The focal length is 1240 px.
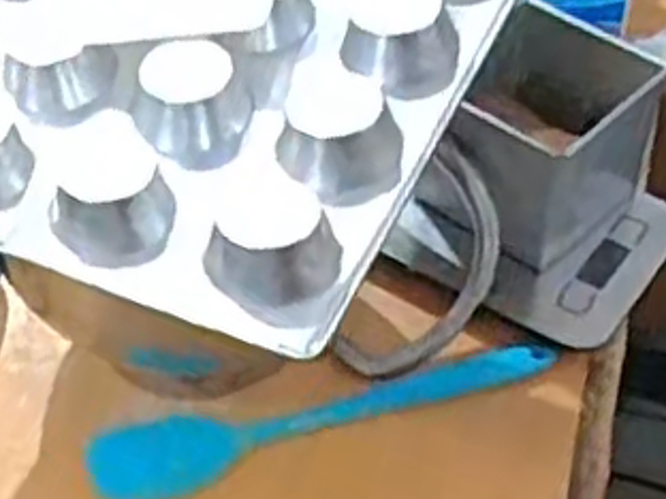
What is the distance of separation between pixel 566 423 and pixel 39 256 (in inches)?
13.12

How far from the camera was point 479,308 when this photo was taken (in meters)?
0.753

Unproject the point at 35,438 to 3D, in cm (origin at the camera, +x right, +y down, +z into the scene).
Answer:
(-16.8, 10.7, 68.7)

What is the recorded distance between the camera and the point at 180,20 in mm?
605

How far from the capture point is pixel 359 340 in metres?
0.732

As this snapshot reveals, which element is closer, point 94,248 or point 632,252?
point 94,248

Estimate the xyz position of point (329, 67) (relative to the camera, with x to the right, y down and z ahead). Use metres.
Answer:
(-0.002, -0.086, 0.588)

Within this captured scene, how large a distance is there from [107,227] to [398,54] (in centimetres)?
16.0

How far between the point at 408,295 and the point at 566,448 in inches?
5.06

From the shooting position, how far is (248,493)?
2.264ft

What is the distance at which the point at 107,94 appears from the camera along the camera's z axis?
0.578 m

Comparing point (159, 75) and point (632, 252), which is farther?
point (632, 252)

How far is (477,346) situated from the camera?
0.746m

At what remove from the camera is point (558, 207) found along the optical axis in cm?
77.7

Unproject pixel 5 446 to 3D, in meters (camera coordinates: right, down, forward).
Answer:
(-0.186, 0.113, 0.689)

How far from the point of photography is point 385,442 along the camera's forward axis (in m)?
0.703

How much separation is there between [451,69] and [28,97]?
198 mm

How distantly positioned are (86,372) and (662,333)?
87.8cm

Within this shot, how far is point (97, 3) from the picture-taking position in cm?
62.1

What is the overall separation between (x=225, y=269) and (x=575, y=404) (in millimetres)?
303
